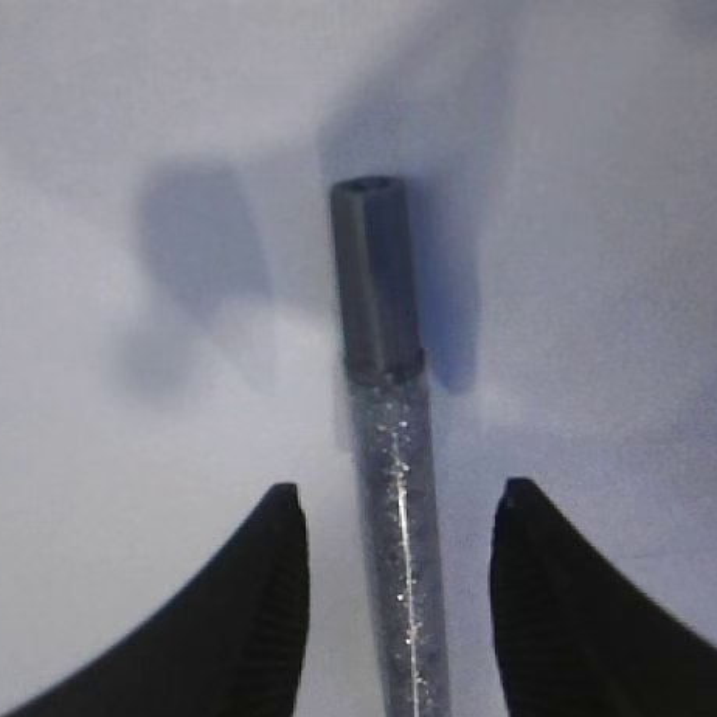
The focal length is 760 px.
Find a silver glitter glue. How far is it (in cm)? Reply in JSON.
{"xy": [385, 390], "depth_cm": 12.7}
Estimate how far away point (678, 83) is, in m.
0.114
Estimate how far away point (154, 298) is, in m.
0.134
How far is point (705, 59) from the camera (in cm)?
11.3
